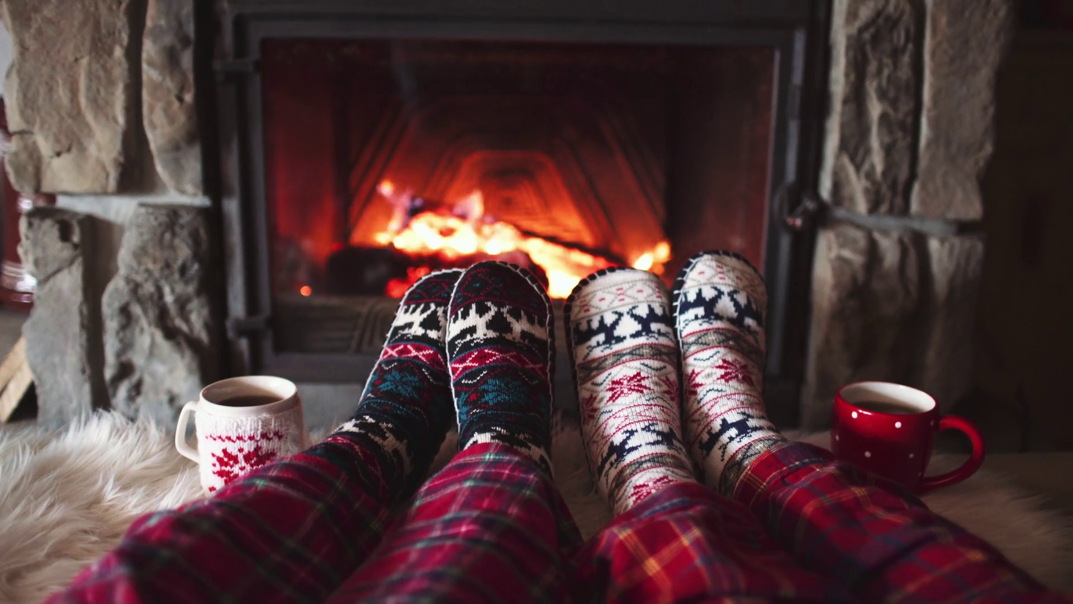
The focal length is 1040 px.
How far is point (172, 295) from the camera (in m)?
1.150
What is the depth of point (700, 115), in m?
1.243
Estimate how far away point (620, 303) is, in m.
1.079
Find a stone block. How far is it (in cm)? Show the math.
Location: (161, 314)
Endpoints: (152, 417), (172, 206)
Apparent span = sqrt((172 - 152)**2 + (417 - 206)**2) = 212 px
Physical span ~ 23.4 cm
Depth = focal length * physical span / apparent span = 1040 * 23.4 / 212 = 114.8 cm
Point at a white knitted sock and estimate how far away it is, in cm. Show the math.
Location: (628, 385)
Endpoints: (613, 269), (641, 499)
Apparent span = sqrt((641 - 613)**2 + (499 - 269)**2) = 232 px
Physical span ~ 22.7 cm
Depth = focal length * physical span / apparent span = 1040 * 22.7 / 232 = 101.8 cm
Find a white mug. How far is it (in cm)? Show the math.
Location: (241, 426)
Endpoints: (184, 454), (300, 399)
Apparent span = sqrt((300 - 184)**2 + (454 - 399)**2) = 128 px
Physical span ~ 10.8 cm
Depth = focal length * physical span / apparent span = 1040 * 10.8 / 128 = 87.8 cm
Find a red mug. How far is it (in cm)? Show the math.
Location: (896, 433)
Endpoints: (835, 409), (979, 466)
Apparent span = sqrt((979 - 835)**2 + (466 - 409)**2) = 155 px
Physical span ~ 13.3 cm
Depth = focal length * physical span / apparent span = 1040 * 13.3 / 155 = 89.2 cm
